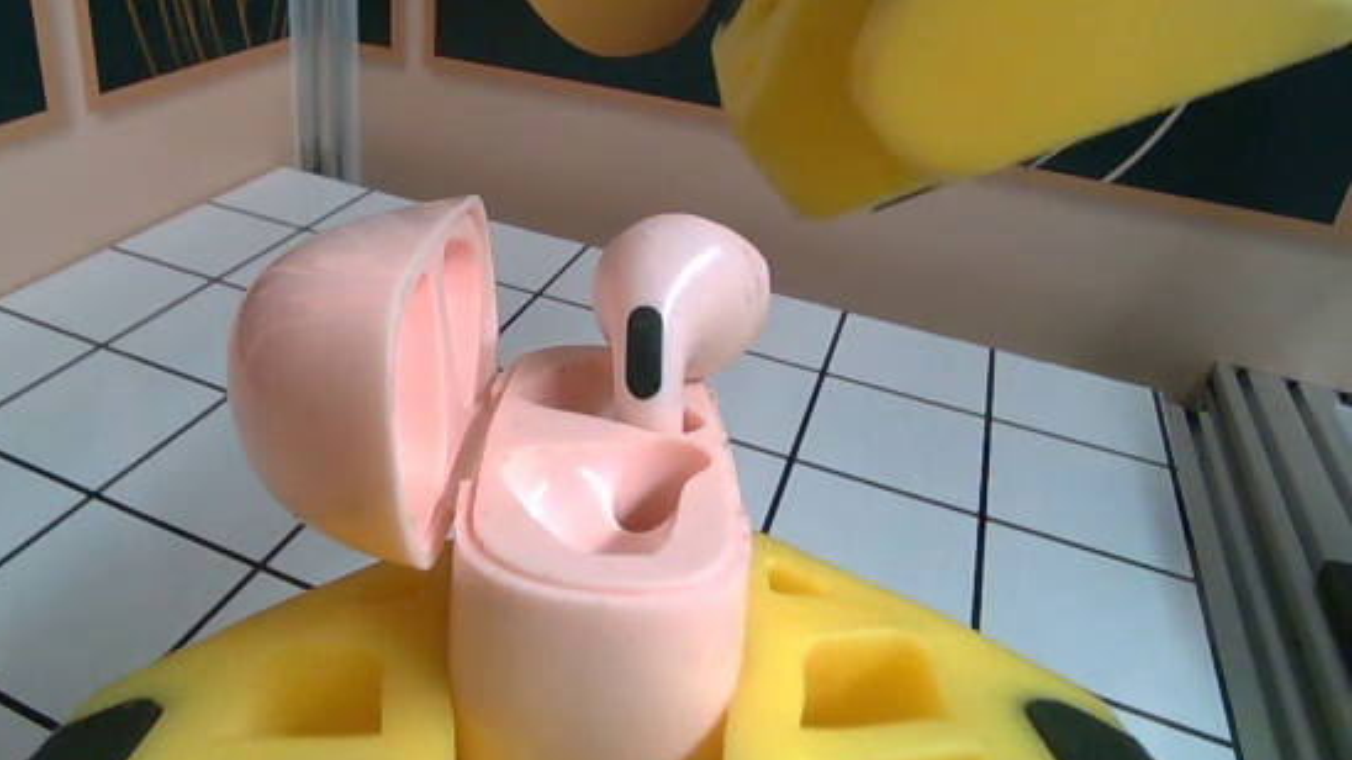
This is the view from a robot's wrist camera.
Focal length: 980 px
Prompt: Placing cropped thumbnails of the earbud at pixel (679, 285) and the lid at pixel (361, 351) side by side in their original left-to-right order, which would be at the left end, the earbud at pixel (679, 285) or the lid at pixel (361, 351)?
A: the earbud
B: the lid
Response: B

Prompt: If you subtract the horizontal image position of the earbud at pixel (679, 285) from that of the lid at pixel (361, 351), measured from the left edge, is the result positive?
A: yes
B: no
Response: B

